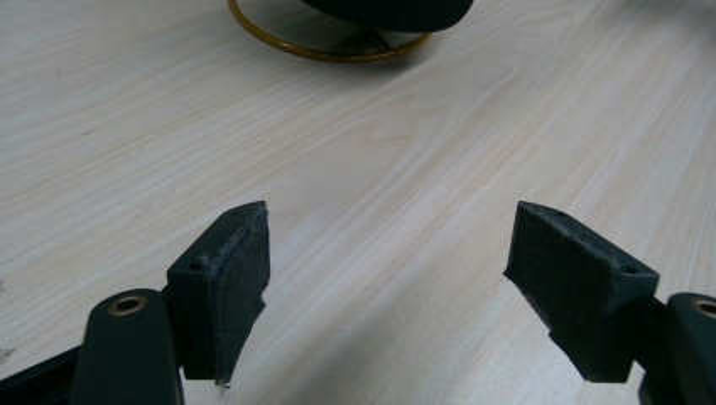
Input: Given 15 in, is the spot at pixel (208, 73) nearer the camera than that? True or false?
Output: true
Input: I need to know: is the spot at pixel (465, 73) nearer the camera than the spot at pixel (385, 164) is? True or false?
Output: false
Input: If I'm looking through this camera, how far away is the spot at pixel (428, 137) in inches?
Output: 8.5 in
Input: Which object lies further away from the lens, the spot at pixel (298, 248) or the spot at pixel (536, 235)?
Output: the spot at pixel (298, 248)
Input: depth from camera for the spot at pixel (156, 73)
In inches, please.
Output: 8.6 in
